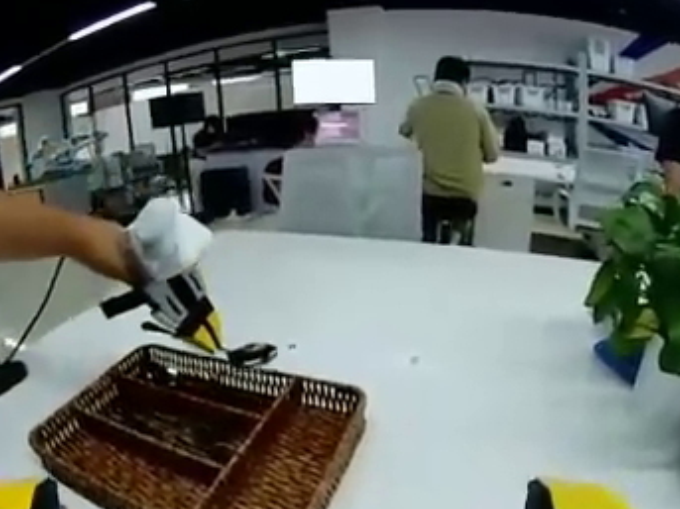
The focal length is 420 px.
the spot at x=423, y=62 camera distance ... 4.90 m
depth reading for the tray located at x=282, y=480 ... 0.40 m
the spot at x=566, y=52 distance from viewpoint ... 4.14 m
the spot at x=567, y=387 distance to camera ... 0.54 m
